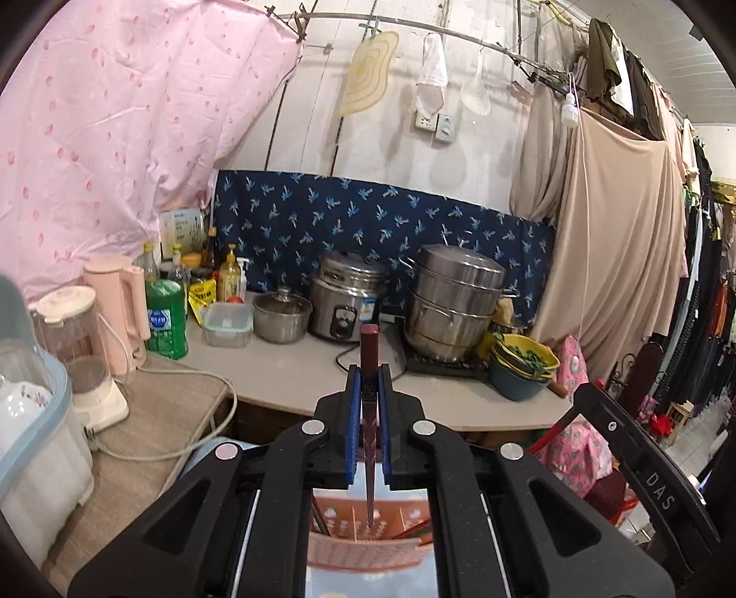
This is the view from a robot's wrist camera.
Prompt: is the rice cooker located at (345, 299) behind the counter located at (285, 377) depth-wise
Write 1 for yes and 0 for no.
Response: 1

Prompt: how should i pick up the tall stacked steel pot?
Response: hold it level by the side handles on the lowest tier so the stack doesn't tip, and check that it isn't hot first.

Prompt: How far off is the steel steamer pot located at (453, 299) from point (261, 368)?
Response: About 21.5 inches apart.

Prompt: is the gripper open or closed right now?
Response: it's closed around a thin reddish-brown stick.

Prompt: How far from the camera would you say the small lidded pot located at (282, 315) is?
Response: Looks like 30.9 inches.

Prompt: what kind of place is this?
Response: a cluttered home kitchen area

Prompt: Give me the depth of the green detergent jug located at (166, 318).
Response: It's roughly 21.4 inches from the lens.

